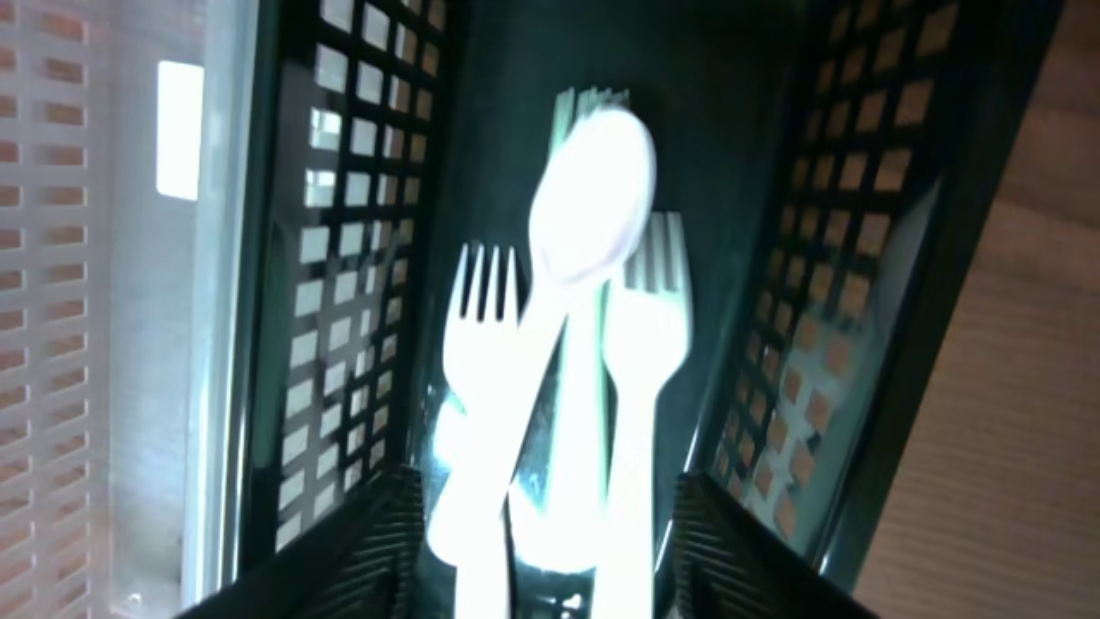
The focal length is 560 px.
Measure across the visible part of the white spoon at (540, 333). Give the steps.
True span ≈ 13.9 cm
Opposite edges: (464, 523), (629, 112)
Apparent span = √((629 - 464)² + (523 - 112)²) = 443 px
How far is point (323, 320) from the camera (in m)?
0.132
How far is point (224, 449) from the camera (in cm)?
10.8
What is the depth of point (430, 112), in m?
0.161
